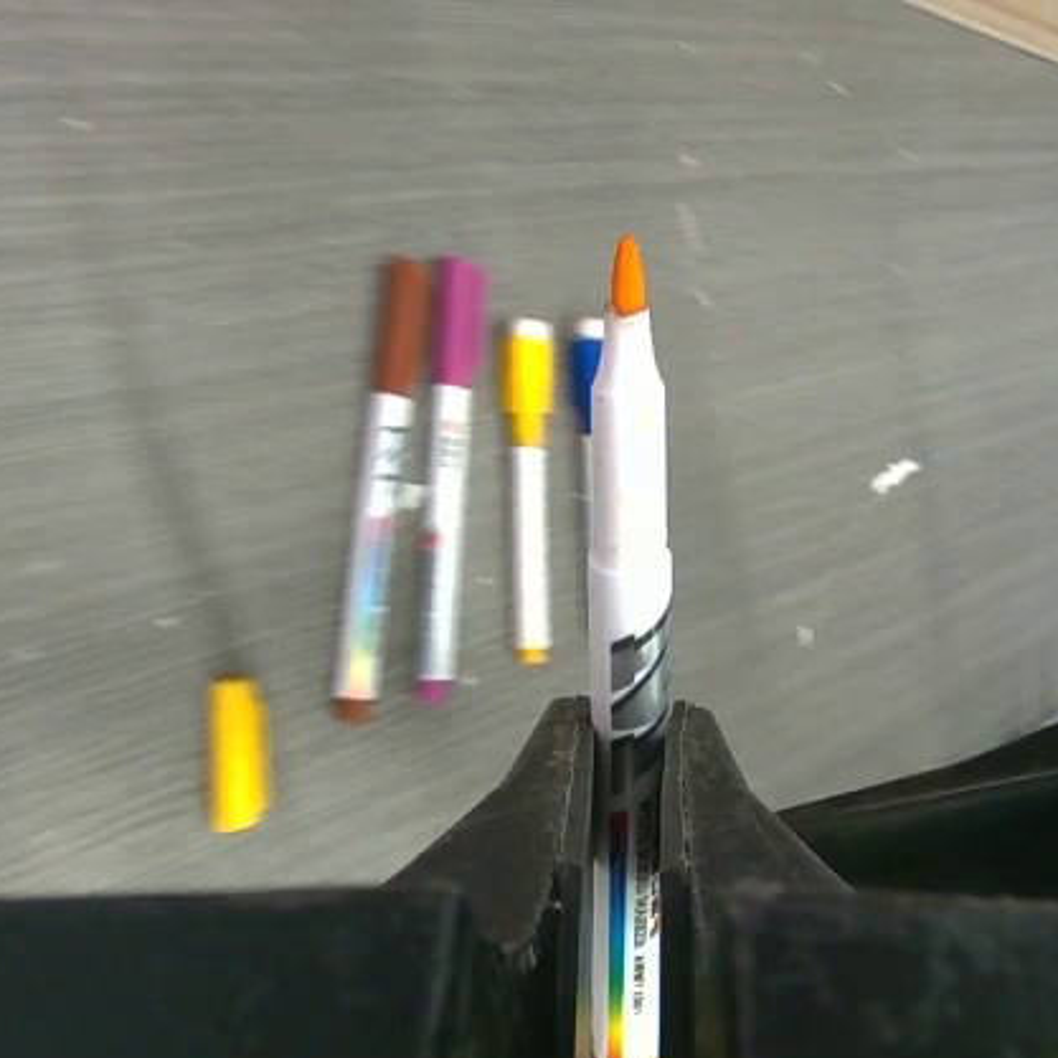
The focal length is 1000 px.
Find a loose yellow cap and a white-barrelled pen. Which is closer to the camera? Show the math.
Loose yellow cap: at (237, 752), depth ≈ 27.8 cm
White-barrelled pen: at (627, 508), depth ≈ 11.1 cm
Depths: 11.1 < 27.8
Closer: white-barrelled pen
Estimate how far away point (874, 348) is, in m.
0.44
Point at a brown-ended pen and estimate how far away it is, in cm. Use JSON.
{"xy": [381, 483], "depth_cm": 30.0}
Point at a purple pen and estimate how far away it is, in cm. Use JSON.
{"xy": [440, 468], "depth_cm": 31.1}
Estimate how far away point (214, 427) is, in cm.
27.8
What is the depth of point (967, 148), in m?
0.48
